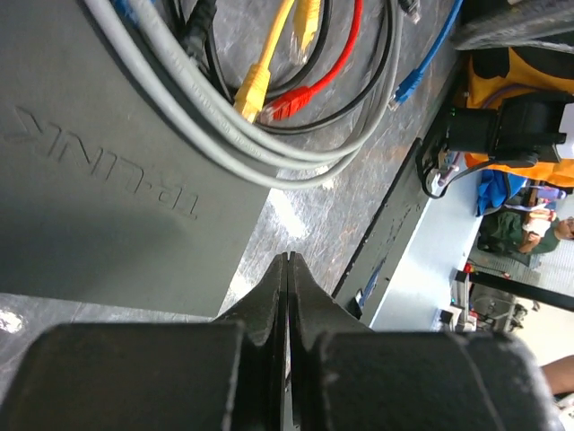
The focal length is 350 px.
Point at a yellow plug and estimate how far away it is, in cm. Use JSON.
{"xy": [249, 98], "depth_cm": 18.2}
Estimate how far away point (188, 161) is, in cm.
15.4
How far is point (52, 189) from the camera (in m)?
0.115
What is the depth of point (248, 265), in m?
0.243
